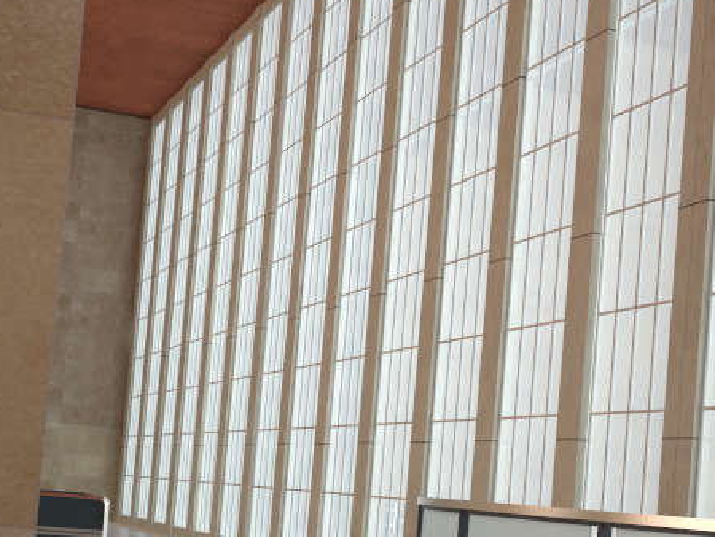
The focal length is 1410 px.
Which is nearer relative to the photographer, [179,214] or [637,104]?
[637,104]

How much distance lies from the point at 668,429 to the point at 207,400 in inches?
1140

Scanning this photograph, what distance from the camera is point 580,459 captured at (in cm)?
2332

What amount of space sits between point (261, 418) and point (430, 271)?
12797 mm

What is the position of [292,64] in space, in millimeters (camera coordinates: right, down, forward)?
(-1949, -6054, 43285)

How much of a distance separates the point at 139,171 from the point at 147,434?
12438mm

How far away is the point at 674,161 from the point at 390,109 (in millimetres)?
12873

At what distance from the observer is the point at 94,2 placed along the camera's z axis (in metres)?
48.4

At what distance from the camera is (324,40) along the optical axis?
133 feet

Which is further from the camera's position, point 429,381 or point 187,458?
point 187,458

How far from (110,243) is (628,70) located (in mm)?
40973

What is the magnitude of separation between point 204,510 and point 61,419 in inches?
612

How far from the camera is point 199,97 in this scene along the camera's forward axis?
54834 mm

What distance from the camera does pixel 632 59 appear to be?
23808 mm

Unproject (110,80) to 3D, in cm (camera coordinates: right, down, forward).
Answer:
(-983, -740, 5757)

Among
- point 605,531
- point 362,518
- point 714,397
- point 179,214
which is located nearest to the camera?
point 605,531

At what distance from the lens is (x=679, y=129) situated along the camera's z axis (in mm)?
22126

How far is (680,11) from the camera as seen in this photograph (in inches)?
890

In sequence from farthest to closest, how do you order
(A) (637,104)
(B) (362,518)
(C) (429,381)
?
(B) (362,518) > (C) (429,381) > (A) (637,104)

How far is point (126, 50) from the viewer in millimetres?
53399

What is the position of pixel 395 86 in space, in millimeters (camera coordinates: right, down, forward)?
(912, -4253, 34035)

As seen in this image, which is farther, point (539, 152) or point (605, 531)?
point (539, 152)

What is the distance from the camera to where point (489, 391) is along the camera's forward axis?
26.9 m
